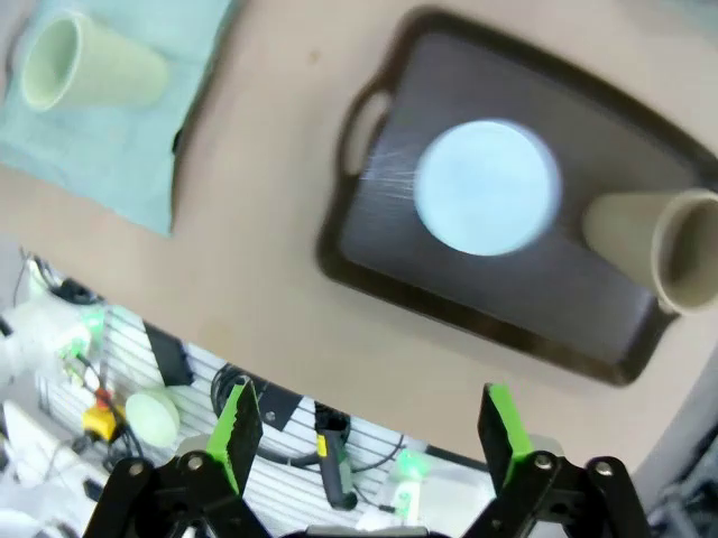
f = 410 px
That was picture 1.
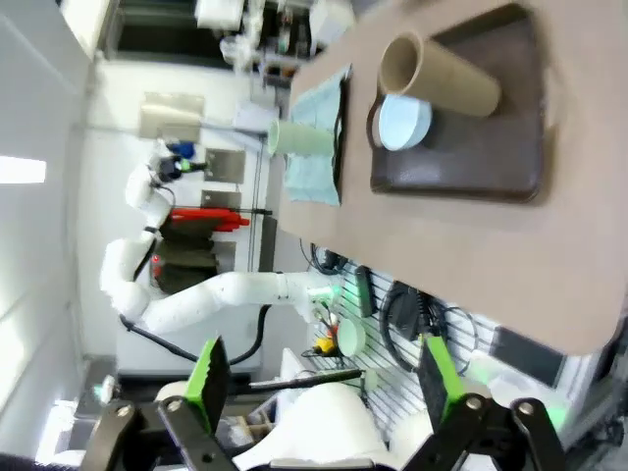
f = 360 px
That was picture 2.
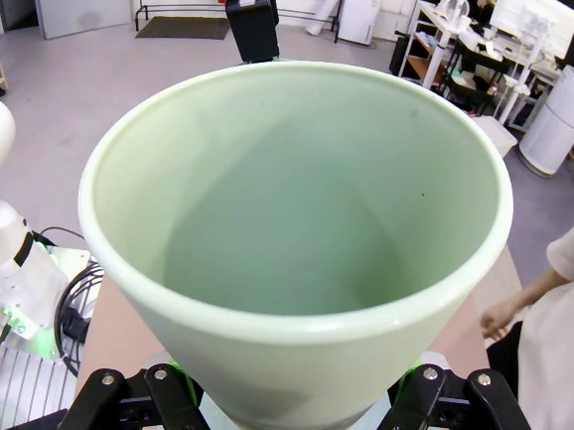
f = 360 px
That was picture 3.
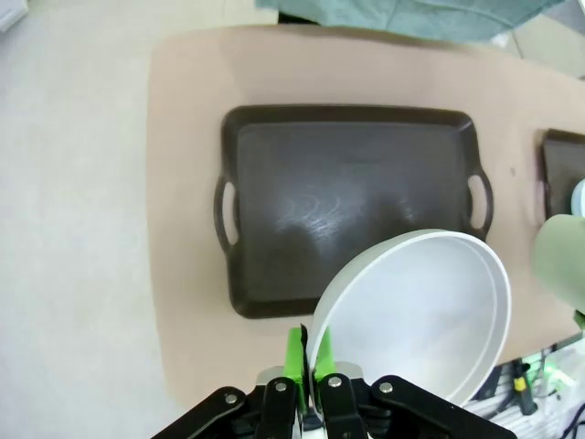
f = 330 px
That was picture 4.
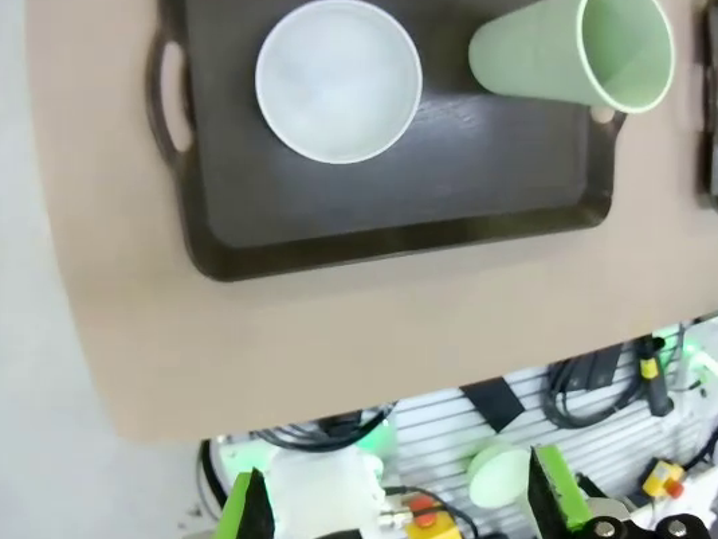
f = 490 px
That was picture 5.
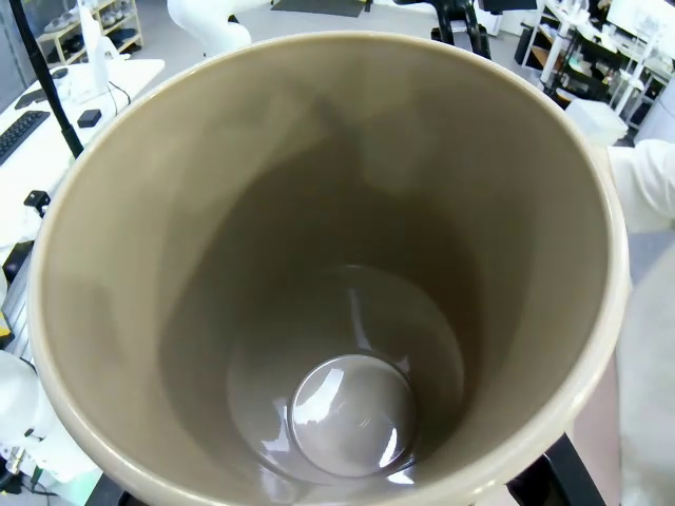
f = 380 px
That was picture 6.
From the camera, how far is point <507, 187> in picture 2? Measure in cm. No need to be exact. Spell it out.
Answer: forty-three centimetres
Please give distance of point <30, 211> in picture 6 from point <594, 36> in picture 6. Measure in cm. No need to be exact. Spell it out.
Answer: three hundred twenty-five centimetres
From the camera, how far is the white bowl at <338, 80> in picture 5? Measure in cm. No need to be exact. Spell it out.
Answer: thirty-six centimetres
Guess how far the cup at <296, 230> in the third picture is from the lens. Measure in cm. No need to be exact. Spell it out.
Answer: fourteen centimetres
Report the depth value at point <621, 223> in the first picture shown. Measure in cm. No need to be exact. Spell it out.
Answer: twenty-eight centimetres
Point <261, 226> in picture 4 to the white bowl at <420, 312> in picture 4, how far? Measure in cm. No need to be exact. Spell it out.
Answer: thirty-one centimetres
